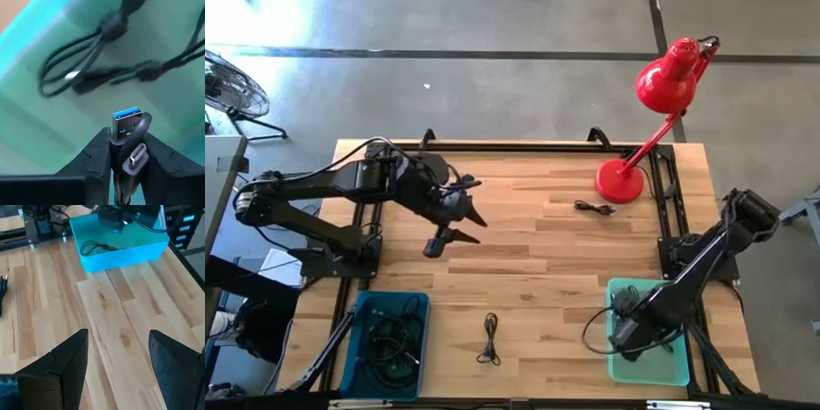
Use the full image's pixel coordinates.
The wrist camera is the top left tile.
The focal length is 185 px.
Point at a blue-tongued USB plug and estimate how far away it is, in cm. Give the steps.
Position in the image: (126, 121)
Edge pixels: (113, 127), (139, 120)
Size in the image = sqrt((139 - 113)**2 + (127 - 120)**2) = 27 px
True size ~ 1.3 cm
Depth = focal length * true size / size in the image = 185 * 1.3 / 27 = 8.9 cm
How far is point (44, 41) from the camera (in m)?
0.155
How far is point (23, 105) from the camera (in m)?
0.180
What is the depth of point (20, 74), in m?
0.166
